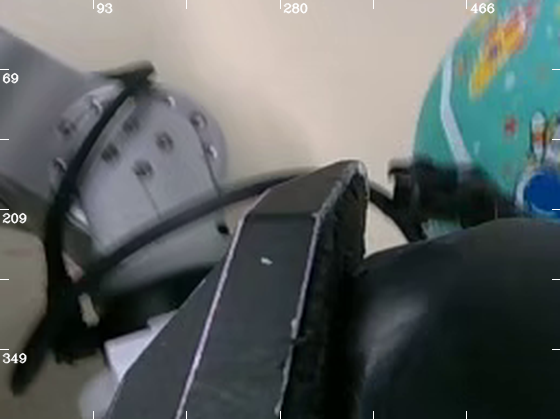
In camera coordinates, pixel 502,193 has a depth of 225 mm.
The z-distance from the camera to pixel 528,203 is 224 mm.
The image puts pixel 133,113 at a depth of 284 mm.
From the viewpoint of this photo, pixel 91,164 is 276 mm away.
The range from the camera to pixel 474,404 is 70 mm.
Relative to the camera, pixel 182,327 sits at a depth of 72 mm.
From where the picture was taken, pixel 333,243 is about 82 mm away.
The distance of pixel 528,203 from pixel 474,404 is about 164 mm.
